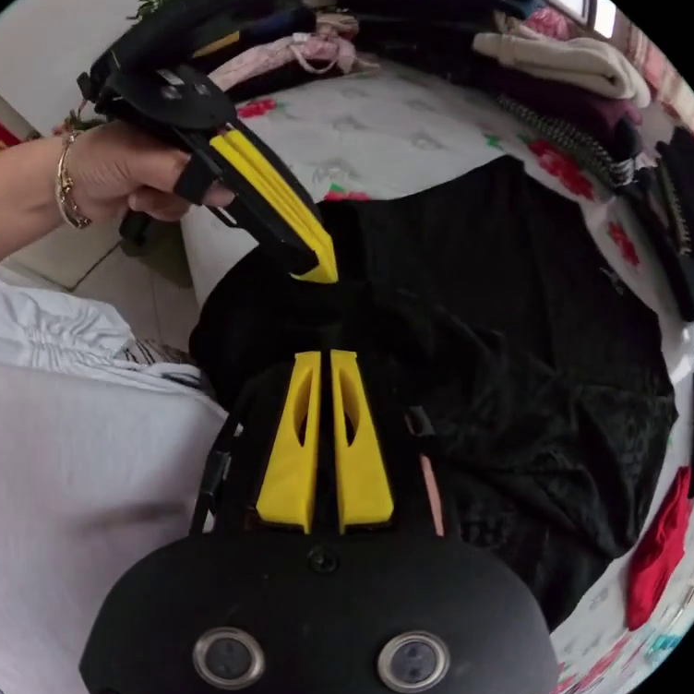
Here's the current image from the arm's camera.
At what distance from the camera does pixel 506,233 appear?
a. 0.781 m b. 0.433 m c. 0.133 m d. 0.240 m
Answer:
d
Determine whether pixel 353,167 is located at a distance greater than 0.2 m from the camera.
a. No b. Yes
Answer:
b
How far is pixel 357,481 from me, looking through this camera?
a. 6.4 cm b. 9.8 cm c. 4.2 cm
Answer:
a
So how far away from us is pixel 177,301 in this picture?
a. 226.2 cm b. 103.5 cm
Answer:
b
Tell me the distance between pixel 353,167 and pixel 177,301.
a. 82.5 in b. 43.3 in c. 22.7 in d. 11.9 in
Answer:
b
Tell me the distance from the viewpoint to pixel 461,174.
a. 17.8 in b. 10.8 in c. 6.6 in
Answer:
b
